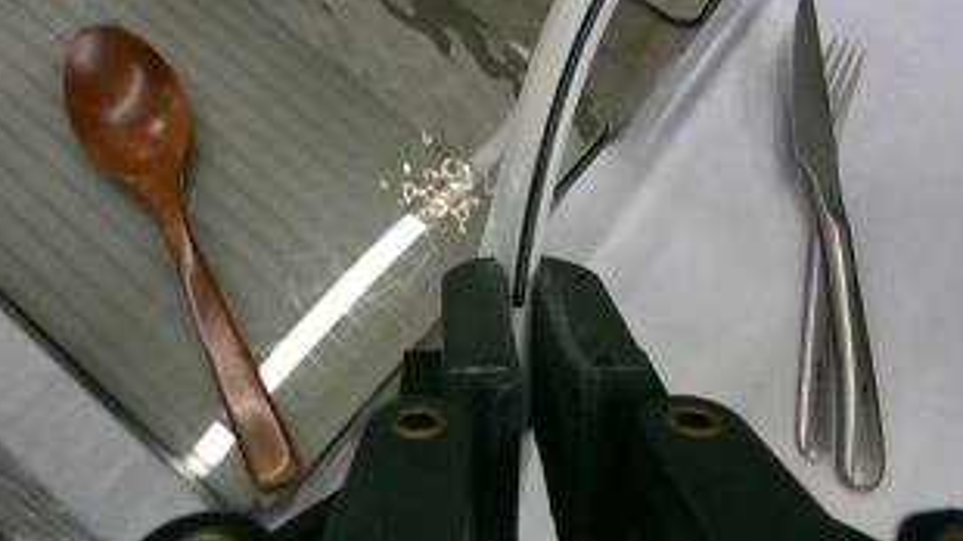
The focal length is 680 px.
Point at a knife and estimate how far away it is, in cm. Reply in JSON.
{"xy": [858, 461], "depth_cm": 25.4}
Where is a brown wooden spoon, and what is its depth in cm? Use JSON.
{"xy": [128, 104], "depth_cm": 24.2}
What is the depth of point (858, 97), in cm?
33.5
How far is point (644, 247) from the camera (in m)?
0.28
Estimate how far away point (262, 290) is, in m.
0.24
